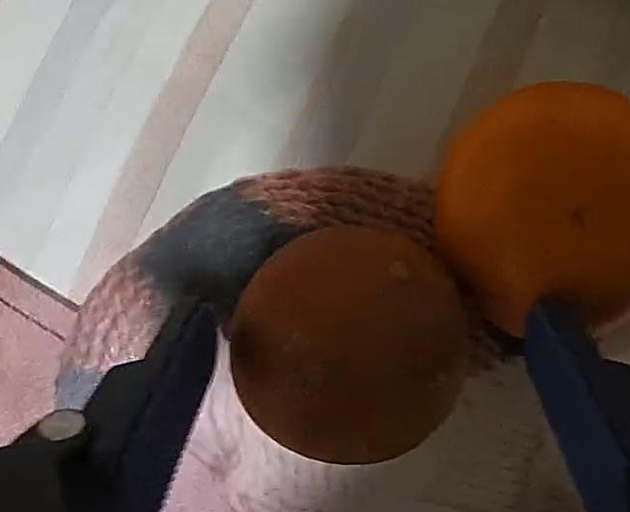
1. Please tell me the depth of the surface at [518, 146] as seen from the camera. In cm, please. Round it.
12cm
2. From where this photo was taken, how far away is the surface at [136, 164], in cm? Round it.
16cm
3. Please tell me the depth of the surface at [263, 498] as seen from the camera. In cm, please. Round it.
17cm
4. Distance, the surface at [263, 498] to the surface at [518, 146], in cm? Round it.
12cm
